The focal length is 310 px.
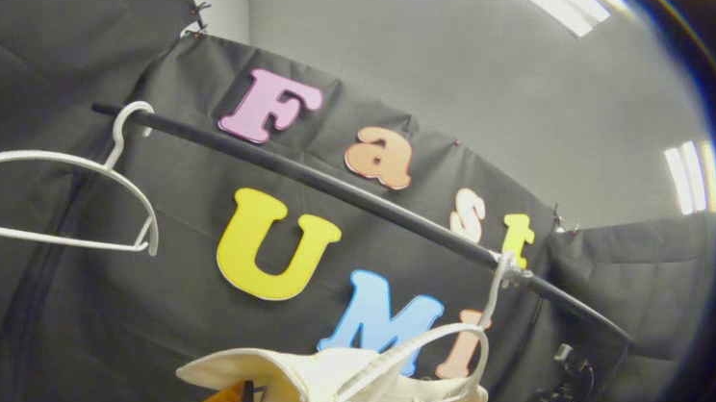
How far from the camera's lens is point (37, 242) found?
0.479 metres

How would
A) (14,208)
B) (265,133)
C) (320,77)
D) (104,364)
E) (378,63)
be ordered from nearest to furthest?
(14,208) < (104,364) < (265,133) < (320,77) < (378,63)

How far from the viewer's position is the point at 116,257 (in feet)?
1.967

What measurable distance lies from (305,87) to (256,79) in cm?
18.5

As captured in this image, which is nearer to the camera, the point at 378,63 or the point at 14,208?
the point at 14,208

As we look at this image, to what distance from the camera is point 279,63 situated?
1096 mm

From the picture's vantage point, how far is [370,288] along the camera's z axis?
88.2 centimetres

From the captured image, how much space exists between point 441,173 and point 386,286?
0.578 m

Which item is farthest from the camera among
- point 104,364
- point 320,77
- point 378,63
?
point 378,63

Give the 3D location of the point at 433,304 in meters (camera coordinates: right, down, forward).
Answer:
(0.272, 0.371, 0.958)

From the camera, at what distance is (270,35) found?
241.6 centimetres

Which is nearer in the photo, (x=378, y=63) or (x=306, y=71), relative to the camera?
(x=306, y=71)

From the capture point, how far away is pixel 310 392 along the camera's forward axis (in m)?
0.094

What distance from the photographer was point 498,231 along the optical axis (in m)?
1.252

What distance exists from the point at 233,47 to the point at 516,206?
1466 mm

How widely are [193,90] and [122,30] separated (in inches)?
14.48

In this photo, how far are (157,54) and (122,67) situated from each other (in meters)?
0.207

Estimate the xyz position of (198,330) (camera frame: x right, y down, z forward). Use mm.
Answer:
(-390, 381, 645)

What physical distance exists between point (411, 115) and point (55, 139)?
4.231 ft

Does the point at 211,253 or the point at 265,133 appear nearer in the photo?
the point at 211,253

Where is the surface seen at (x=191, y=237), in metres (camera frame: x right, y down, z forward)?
(-0.433, 0.105, 0.713)

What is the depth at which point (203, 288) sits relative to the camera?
687 mm

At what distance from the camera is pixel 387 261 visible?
0.950 meters
